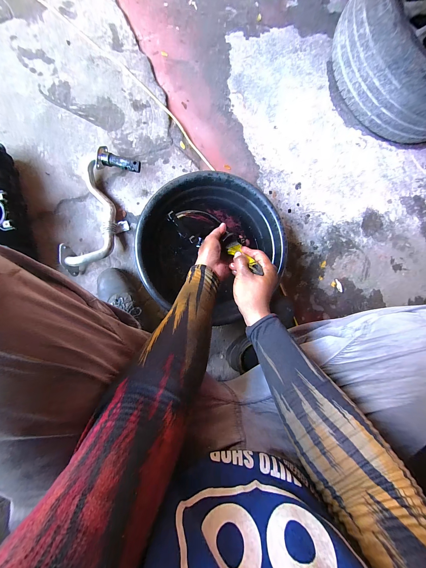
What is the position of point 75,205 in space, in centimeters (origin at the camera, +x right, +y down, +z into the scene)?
(-39.6, -22.7, 59.7)

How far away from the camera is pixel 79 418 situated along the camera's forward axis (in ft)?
0.667

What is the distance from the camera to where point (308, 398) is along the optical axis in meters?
0.269

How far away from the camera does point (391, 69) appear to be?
1.910 feet

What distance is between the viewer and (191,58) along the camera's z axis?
661mm

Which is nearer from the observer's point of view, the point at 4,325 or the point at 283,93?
the point at 4,325

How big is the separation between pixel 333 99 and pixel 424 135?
325mm

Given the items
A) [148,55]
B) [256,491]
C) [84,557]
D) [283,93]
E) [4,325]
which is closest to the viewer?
[84,557]

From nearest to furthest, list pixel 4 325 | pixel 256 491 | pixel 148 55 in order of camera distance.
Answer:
pixel 4 325 < pixel 256 491 < pixel 148 55

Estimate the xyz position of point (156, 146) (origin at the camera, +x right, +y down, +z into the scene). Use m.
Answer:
(-0.173, -0.418, 0.634)

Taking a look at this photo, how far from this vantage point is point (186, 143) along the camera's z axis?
2.147ft

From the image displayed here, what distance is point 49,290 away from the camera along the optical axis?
20.2cm

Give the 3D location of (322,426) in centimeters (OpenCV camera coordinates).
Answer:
(13.1, 17.1, 25.0)

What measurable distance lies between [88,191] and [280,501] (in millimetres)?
762

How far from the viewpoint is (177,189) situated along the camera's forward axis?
54.1 cm

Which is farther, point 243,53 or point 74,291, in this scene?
point 243,53

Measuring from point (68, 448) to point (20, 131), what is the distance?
2.619 feet

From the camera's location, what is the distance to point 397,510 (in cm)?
19.0

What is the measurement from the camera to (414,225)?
76.5 centimetres

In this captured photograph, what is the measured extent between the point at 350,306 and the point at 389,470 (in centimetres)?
60.9

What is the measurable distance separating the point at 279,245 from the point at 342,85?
628 millimetres

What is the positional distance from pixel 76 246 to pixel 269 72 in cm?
84.2
